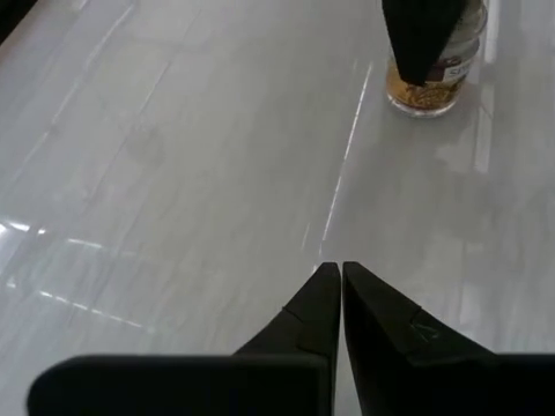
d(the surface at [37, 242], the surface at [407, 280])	0.184m
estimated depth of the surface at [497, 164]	0.181m
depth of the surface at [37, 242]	0.199m
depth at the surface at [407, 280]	0.163m
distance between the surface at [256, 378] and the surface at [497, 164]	0.189m
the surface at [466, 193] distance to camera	0.177m
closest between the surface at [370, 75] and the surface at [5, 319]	the surface at [5, 319]
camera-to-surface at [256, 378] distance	0.035m
